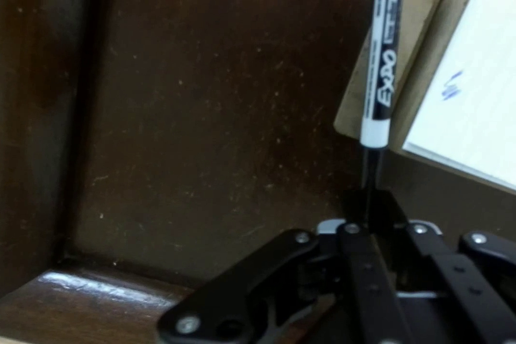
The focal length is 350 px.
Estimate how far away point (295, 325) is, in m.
0.12
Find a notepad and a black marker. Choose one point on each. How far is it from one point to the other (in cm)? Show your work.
Notepad: pixel (509, 94), depth ≈ 14.6 cm
Black marker: pixel (382, 79), depth ≈ 13.3 cm
Gap in the image plane ≈ 5.6 cm
Depth gap = 14.6 - 13.3 = 1.3 cm
Total distance = √(gap in the image plane² + depth gap²) = √(5.6² + 1.3²) = 5.7 cm
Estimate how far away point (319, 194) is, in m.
0.18
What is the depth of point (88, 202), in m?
0.18
